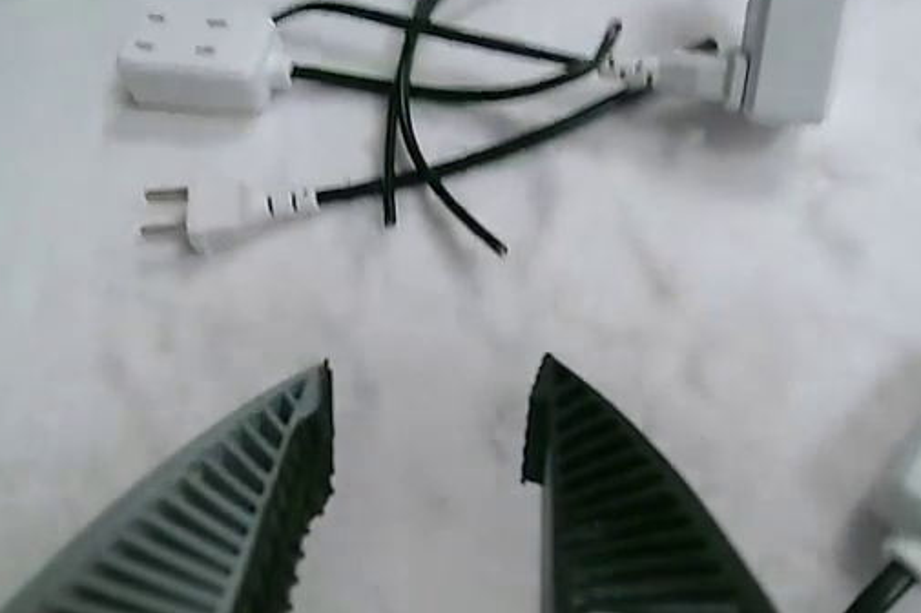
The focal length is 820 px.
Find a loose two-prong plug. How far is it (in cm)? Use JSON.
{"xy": [188, 218], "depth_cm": 23.7}
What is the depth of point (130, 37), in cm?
26.8
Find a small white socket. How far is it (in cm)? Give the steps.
Location: (199, 64)
Edges: (117, 62), (290, 65)
Span in pixels = √((290 - 117)² + (65 - 62)²) = 173 px
Real span ≈ 5.5 cm
Distance = focal length · real span / span in pixels = 820 · 5.5 / 173 = 26.1 cm
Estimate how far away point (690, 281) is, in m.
0.210
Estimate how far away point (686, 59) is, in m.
0.219
